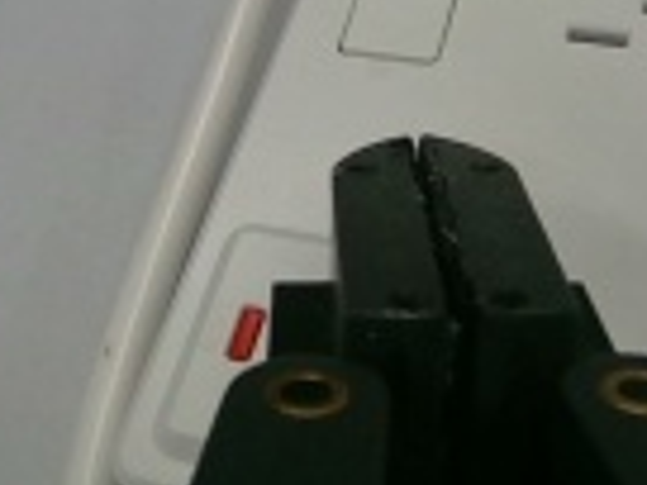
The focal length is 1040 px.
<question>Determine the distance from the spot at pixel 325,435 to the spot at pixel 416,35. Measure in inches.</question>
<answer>About 3.2 in apart.</answer>
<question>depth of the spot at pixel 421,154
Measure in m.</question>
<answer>Estimated at 0.103 m.</answer>
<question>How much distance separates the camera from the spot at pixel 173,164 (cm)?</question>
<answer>That's 14.9 cm.</answer>
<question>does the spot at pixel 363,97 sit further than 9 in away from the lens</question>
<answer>No</answer>
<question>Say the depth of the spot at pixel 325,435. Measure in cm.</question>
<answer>The camera is 6.6 cm from the spot at pixel 325,435.</answer>
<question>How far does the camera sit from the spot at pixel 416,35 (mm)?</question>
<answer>It's roughly 136 mm from the lens.</answer>
